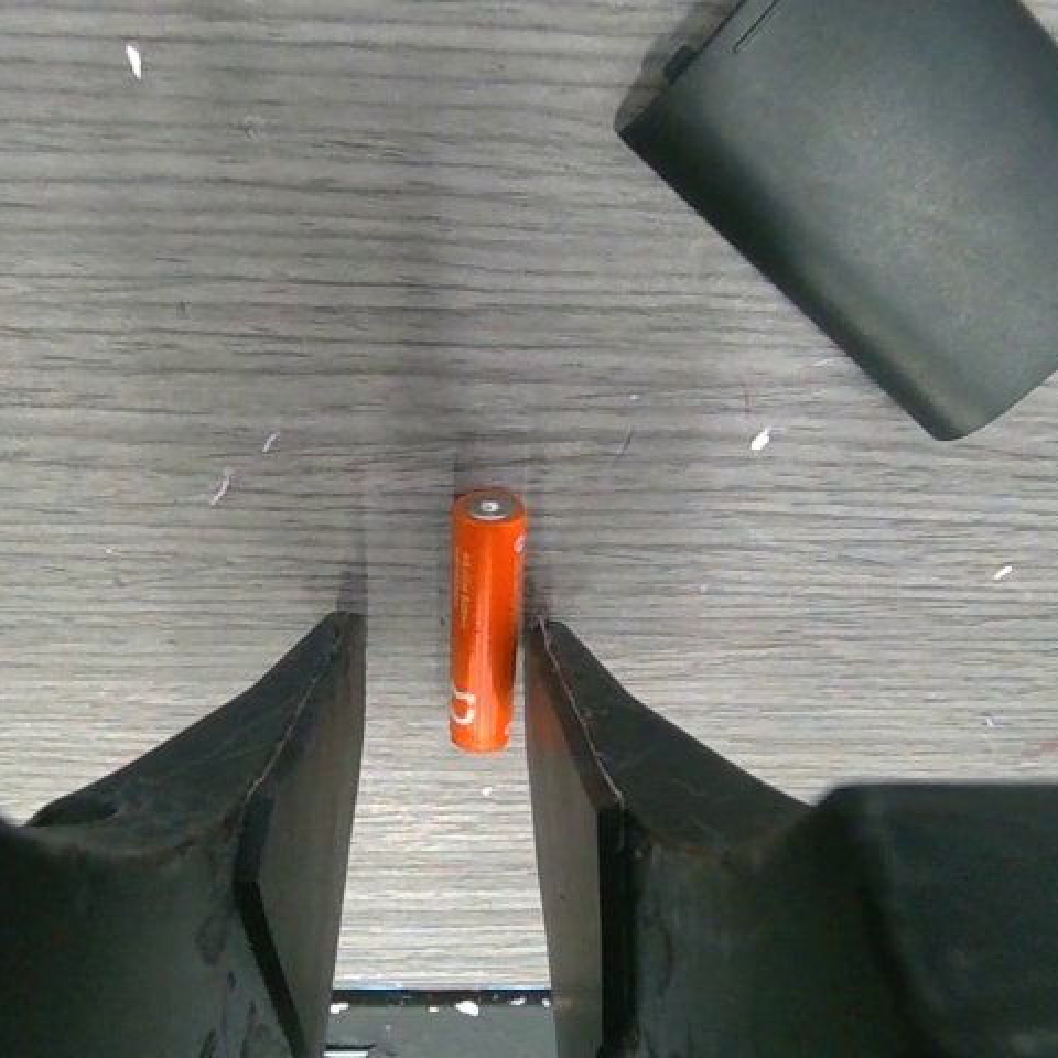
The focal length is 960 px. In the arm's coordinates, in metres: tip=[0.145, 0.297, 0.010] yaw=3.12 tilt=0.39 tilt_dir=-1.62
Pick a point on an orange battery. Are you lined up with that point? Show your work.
Orange battery: at (492, 516)
Spot straight below the gripper: (442, 639)
Offset right in the image ≈ 0.008 m
Offset up in the image ≈ 0.023 m
Image right, in the arm's axes = (cos(yaw), sin(yaw)) = (cos(3.12), sin(3.12)) = (-1.000, 0.022)
Image up, in the arm's axes = (-sin(yaw), cos(yaw)) = (-0.022, -1.000)
Move = offset right * image right + offset up * image up = 0.008 * (-1.000, 0.022) + 0.023 * (-0.022, -1.000) = (-0.009, -0.023) m
Target = tip + move = (0.145, 0.297) + (-0.009, -0.023) = (0.136, 0.274) m
Distance to move = sqrt((-0.009)^2 + (-0.023)^2) = 0.025 m
Lined up (within 0.02 m)? 0.025 >= 0.02, so no
